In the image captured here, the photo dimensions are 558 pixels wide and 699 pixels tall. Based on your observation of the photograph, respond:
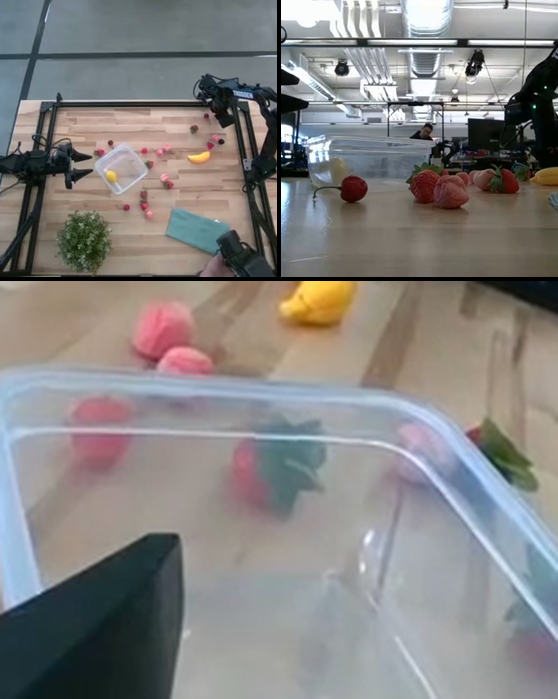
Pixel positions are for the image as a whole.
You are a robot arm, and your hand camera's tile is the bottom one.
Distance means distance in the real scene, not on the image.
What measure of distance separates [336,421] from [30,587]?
0.15 meters

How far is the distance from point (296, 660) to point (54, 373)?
0.13 metres

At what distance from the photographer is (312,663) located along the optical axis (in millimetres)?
320

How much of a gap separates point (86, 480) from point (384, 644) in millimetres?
128

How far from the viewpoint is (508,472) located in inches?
18.70

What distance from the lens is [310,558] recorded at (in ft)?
1.15

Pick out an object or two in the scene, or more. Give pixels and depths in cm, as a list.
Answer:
- tupperware [368,574]: 35.1 cm

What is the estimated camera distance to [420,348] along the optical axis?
54.6 cm

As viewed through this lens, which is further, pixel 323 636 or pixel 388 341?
pixel 388 341

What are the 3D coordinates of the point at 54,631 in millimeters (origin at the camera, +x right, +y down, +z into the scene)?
(-20, 12, 79)

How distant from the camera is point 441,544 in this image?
0.32m

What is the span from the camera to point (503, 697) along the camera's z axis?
0.941 feet

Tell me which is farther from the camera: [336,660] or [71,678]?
[336,660]

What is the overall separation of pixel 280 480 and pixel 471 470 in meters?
0.07

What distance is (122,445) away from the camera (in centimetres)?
28.9

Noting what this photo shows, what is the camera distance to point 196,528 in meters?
0.32

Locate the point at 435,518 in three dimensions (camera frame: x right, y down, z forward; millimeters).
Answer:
(59, 10, 320)

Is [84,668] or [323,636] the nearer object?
[84,668]
